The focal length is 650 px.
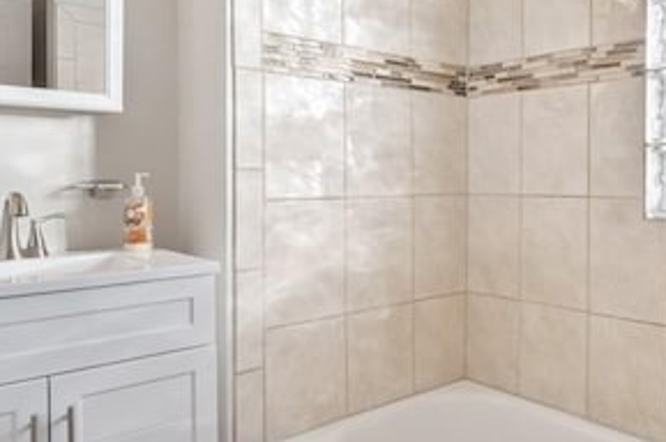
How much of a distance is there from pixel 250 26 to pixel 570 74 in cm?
95

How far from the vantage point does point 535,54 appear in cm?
200

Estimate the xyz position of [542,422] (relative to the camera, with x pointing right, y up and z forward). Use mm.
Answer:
(654, -624, 1966)

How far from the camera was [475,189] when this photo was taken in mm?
2273

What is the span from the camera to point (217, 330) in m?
1.88

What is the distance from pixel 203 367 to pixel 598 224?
114 cm

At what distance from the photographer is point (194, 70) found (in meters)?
1.98

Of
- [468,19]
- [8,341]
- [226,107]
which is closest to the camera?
[8,341]

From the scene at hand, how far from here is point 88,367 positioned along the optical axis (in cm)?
151

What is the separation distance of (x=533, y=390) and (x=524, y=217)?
573mm

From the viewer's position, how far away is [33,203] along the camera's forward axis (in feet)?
6.20

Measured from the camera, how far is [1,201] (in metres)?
1.85

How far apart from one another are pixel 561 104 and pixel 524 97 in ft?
0.51

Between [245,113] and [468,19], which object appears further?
[468,19]

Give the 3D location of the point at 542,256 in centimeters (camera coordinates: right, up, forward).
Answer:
(68, -12, 203)

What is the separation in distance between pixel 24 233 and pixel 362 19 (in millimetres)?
1088

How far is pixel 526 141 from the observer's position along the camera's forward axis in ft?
6.75

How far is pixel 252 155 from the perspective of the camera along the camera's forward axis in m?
1.87

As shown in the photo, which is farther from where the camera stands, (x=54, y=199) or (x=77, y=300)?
(x=54, y=199)

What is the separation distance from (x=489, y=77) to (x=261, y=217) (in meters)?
0.92

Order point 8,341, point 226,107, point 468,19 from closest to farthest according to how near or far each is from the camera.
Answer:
1. point 8,341
2. point 226,107
3. point 468,19

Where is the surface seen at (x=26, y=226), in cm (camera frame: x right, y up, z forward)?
(-73, -1, 181)
